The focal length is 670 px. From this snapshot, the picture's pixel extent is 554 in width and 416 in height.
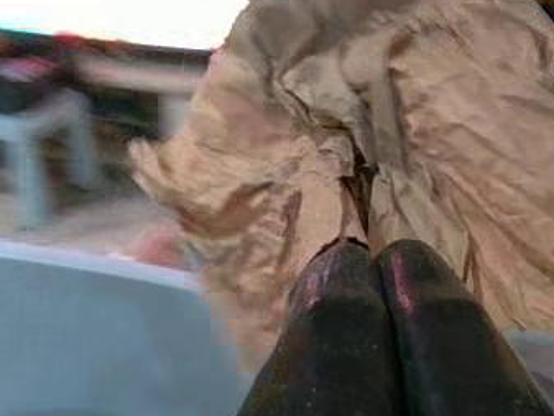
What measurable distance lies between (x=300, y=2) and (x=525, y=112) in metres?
0.053

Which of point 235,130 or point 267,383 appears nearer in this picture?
point 267,383

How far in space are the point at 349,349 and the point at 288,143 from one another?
7.9 centimetres

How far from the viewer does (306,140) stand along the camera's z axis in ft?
0.451

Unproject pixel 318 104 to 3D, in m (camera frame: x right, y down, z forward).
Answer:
(0.009, -0.021, 0.138)

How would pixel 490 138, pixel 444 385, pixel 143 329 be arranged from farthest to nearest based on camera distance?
pixel 143 329 > pixel 490 138 > pixel 444 385

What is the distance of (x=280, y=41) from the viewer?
0.470 ft

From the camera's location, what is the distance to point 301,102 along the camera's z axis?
13.9cm

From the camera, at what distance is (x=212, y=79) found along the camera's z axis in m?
0.145

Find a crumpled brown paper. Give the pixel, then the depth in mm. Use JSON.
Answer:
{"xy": [449, 157], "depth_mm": 127}

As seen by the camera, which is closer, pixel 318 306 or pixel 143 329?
pixel 318 306

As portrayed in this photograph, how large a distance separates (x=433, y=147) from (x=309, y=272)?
5.5 centimetres

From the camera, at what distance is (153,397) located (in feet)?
1.692

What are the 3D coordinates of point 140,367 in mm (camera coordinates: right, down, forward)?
(-103, 121, 509)

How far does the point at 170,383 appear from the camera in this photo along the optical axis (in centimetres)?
50.9

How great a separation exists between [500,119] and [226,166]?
0.055 m

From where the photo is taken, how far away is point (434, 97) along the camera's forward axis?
0.131m

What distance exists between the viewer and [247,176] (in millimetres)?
136
